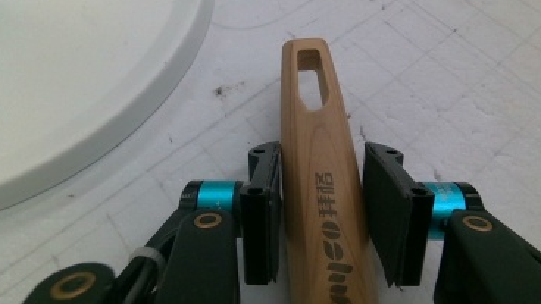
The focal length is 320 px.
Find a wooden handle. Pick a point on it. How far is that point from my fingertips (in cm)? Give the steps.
Where the fingertips would meet: pixel (318, 175), depth ≈ 11.4 cm
Wooden handle: pixel (322, 198), depth ≈ 7.7 cm
Ahead = object depth - fingertip depth = 7.7 - 11.4 = -3.7 cm
Right of the fingertips ≈ -0.2 cm
Down from the fingertips ≈ 0.3 cm
Straight-line distance = √(ahead² + right² + down²) = √((-3.7)² + (-0.2)² + 0.3²) = 3.7 cm
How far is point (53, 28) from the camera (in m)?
0.133
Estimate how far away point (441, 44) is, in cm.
14.0
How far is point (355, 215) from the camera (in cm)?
7.7
